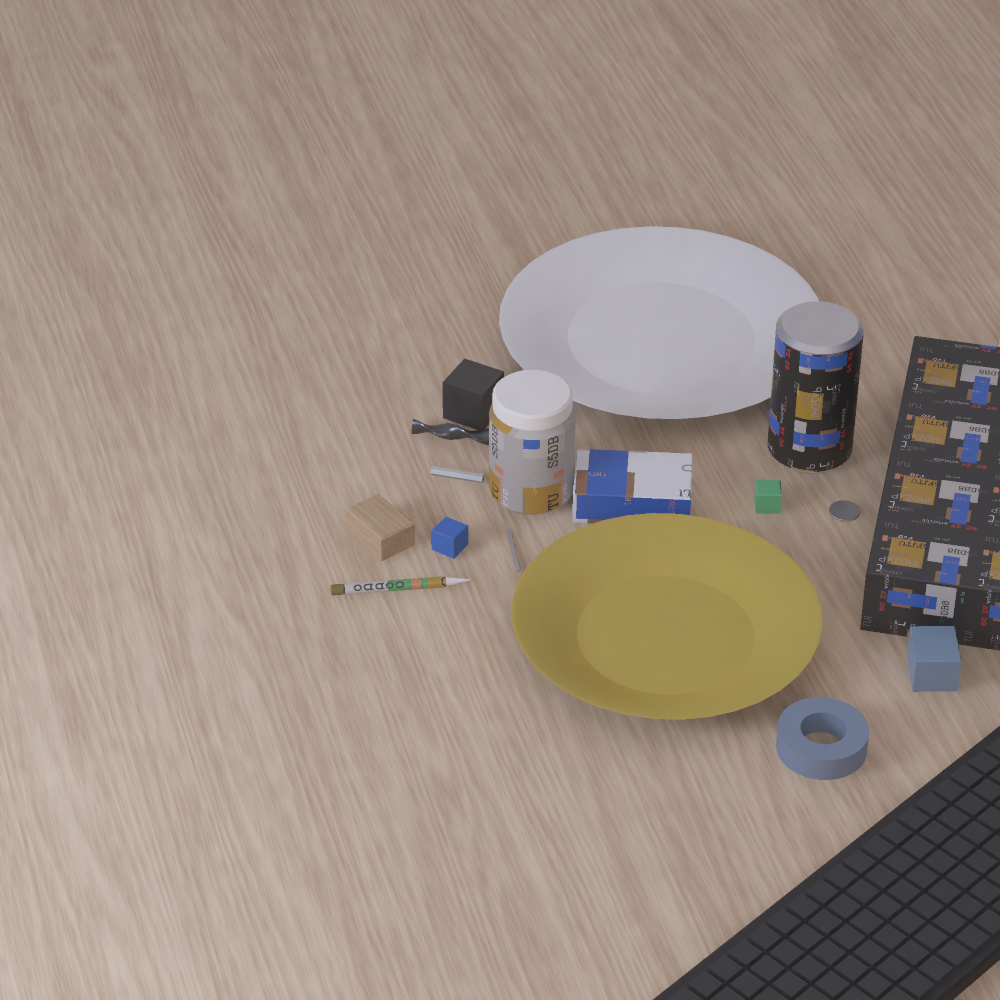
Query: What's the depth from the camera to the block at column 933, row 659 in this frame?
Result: 7 ft
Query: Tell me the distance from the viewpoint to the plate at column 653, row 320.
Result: 8 ft
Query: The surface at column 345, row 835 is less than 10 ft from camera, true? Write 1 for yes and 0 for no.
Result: 1
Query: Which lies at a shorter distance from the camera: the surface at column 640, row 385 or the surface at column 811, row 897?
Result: The surface at column 811, row 897
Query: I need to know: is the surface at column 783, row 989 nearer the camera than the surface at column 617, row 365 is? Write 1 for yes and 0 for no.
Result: 1
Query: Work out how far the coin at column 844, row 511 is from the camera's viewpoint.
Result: 8 ft
